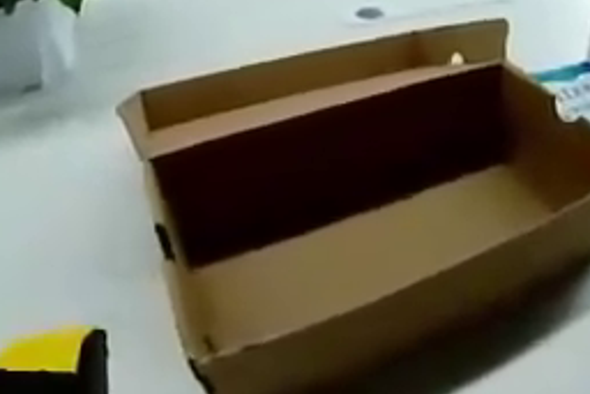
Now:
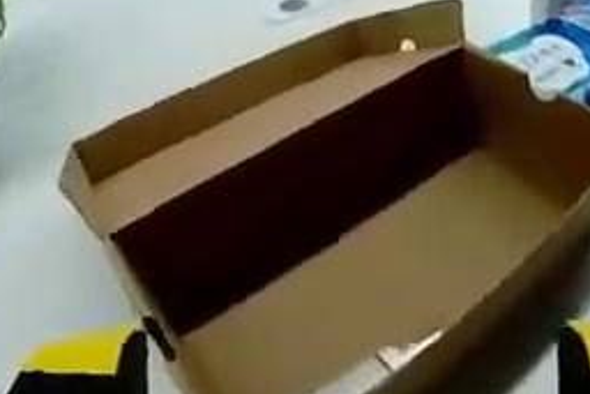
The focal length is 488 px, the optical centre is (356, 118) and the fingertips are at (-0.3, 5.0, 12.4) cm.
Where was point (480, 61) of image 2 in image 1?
[516, 79]
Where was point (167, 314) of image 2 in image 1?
[180, 234]
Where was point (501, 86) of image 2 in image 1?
[531, 105]
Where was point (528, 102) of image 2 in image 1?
[552, 122]
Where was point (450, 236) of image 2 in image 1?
[455, 225]
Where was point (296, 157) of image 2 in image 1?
[330, 130]
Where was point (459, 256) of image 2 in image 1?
[455, 241]
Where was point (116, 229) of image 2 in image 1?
[157, 154]
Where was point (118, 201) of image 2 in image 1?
[168, 139]
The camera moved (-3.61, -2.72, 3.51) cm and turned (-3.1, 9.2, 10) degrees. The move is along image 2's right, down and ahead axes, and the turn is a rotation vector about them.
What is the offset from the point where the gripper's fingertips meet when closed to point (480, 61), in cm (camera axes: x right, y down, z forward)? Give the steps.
Same point in image 1: (516, 79)
Lens distortion: small
Corrected for the turn = (516, 79) rotated by (3.1, -9.2, -10) degrees = (423, 35)
Shift in x = 423 - 480 = -57 px
Pixels from centre = 423 - 356 = 67 px
Depth = (focal length × move right - pixels from centre × move ahead) / shift = (488 × (-3.61) - 67 × 3.51) / (-57) = (-1761.68 - 235.17) / (-57) = -1996.85 / (-57) = 35.0 cm
Right of the camera ≈ 9.2 cm
Down from the camera ≈ -4.2 cm
From the fingertips = (right, down, depth) - fingertips = (9.2, -4.2, 35.0) - (-0.3, 5.0, 12.4) = (9.5, -9.2, 22.6) cm
If I closed now, would that point be between the fingertips? no
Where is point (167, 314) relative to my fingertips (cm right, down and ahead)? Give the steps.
Same point in image 1: (180, 234)
Lens distortion: too large to triangulate
Depth by eye ≈ 28.3 cm
Right of the camera ≈ -12.3 cm
Down from the camera ≈ 12.8 cm
From the fingertips = (right, down, depth) - fingertips = (-12.3, 12.8, 28.3) - (-0.3, 5.0, 12.4) = (-12.0, 7.8, 15.9) cm
If I closed now, would that point be between the fingertips? no
